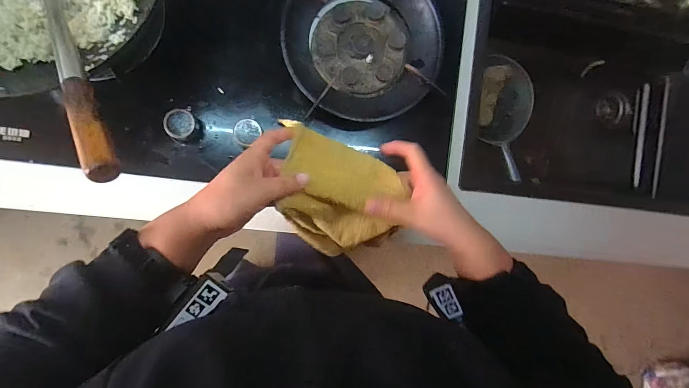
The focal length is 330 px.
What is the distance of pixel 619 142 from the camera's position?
93.7cm

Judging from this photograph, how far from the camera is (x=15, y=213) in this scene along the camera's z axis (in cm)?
120.4

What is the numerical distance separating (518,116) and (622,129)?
408 millimetres

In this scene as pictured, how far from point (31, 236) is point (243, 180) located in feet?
4.610

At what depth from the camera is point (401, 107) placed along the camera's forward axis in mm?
496

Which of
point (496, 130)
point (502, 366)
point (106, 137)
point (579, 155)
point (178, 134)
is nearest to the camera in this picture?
point (106, 137)

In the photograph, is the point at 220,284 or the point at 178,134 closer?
the point at 220,284

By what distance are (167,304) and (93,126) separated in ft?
0.543

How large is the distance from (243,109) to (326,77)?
136 millimetres

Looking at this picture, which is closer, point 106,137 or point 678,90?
point 106,137

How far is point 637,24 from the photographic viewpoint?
82.9 centimetres

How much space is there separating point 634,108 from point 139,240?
45.43 inches

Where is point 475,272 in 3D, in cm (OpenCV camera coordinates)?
(13.2, 7.9, 33.7)

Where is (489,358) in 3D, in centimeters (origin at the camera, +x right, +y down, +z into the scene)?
(16.8, 19.1, 38.9)

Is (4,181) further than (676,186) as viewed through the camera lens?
Yes

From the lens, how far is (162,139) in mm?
499

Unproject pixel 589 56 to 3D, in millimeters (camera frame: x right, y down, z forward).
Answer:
(559, -314, 763)

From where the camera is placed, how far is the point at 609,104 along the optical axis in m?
0.934

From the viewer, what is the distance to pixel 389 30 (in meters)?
0.510

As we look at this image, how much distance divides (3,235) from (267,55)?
1340mm

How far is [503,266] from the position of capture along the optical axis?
34.3 centimetres

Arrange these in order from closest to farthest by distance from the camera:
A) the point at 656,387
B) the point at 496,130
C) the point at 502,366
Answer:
the point at 502,366
the point at 496,130
the point at 656,387

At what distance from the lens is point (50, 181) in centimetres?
133.2
